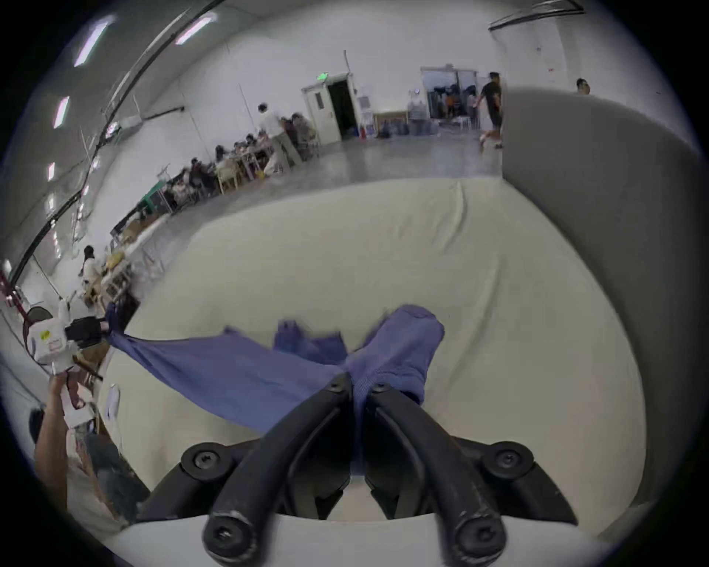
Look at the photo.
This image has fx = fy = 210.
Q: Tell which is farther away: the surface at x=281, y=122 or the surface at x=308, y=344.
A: The surface at x=281, y=122
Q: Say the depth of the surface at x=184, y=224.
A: 3.40 m
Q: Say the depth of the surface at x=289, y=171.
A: 3.82 m
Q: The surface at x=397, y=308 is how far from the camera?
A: 0.43 m
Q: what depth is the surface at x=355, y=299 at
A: 0.47 m
